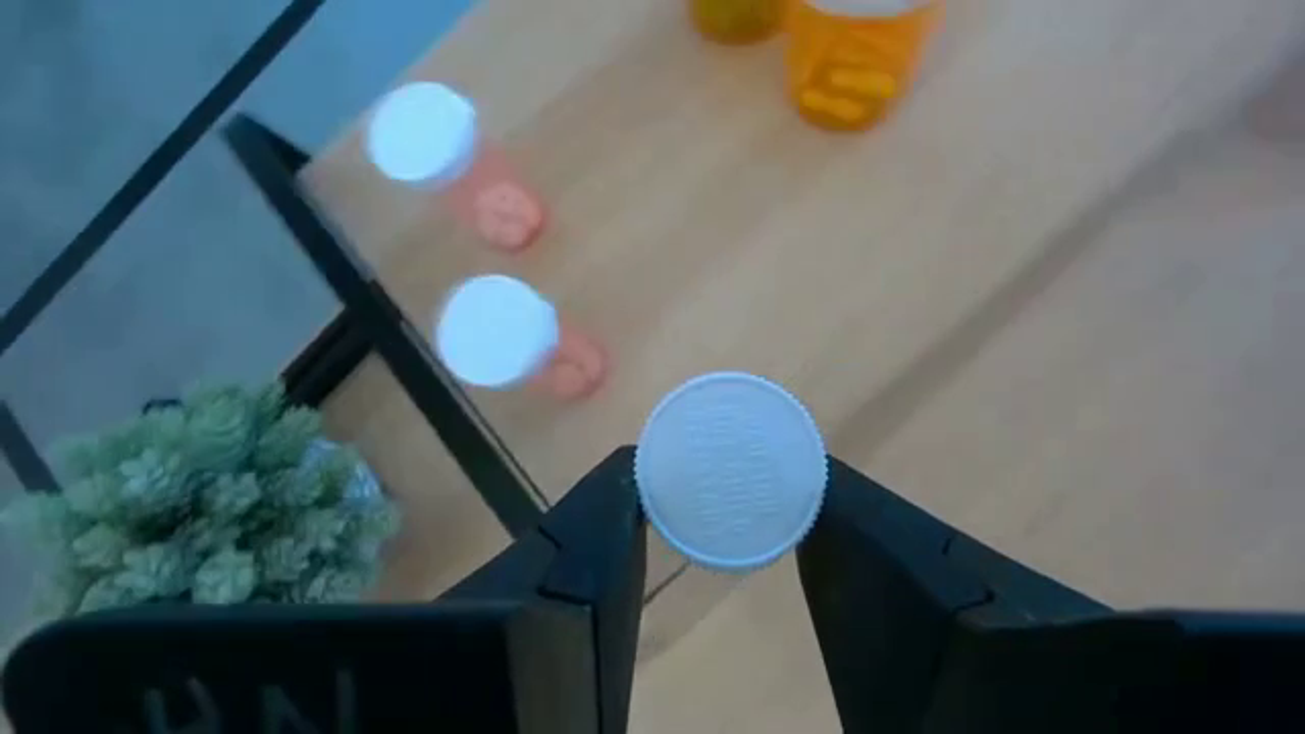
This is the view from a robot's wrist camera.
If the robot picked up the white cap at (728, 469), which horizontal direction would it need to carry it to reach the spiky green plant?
left
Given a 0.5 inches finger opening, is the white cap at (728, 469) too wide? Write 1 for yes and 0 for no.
1
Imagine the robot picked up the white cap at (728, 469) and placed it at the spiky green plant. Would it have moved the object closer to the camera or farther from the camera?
farther
